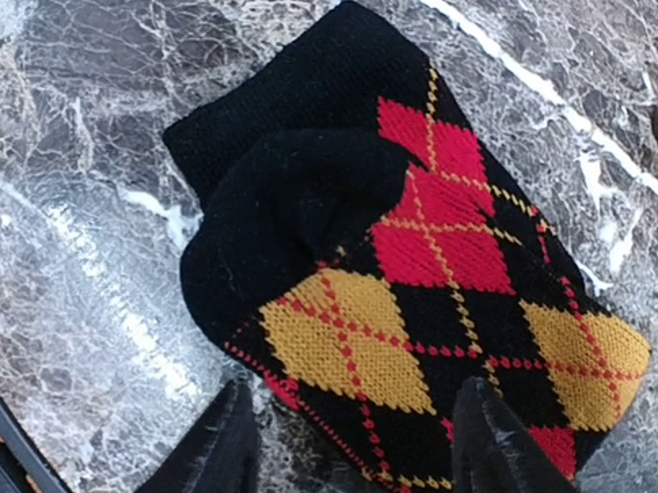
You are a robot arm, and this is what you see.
depth from camera for the marble seen at (102,7)
Give it in inches.
5.3 inches.
Figure out if the end effector must move up or down in its own image frame to point at the marble seen at (102,7).
Up.
In the left-right direction, how far is the marble seen at (102,7) from the fingers (inches)?
Left 3.4 inches.
fingers -> the sock seen at (368,260): lateral, vertical, depth (inches)?
Right 0.1 inches, up 1.0 inches and forward 1.3 inches.
